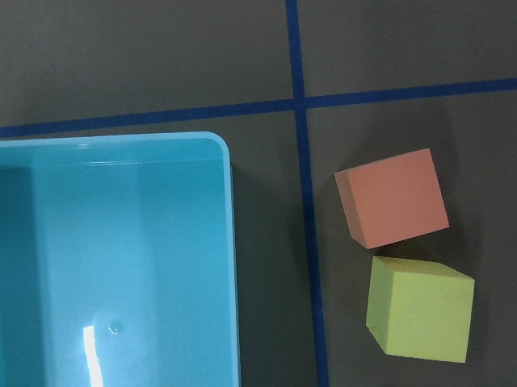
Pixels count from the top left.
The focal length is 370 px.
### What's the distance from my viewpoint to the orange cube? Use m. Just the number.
0.276

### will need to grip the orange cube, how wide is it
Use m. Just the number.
0.074

